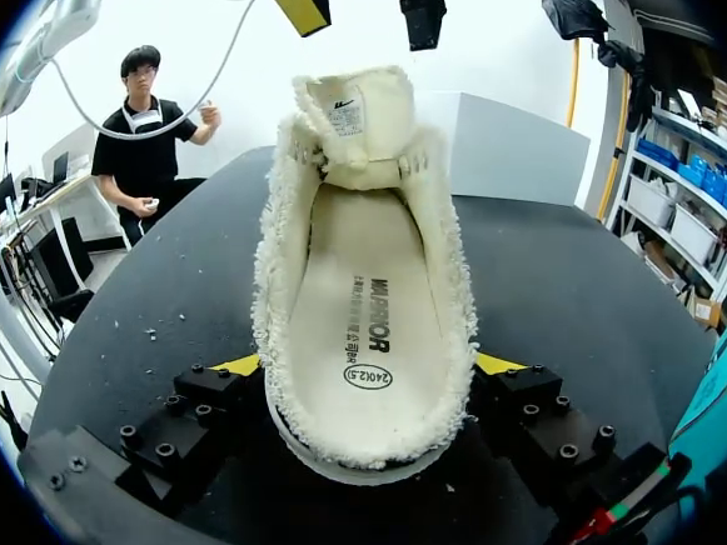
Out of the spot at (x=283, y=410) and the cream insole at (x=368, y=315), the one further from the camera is the cream insole at (x=368, y=315).
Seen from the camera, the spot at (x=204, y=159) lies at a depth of 118.5 centimetres.
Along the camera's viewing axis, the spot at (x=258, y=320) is 8.1 centimetres out.
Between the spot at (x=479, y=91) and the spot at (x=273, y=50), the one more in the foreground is the spot at (x=273, y=50).
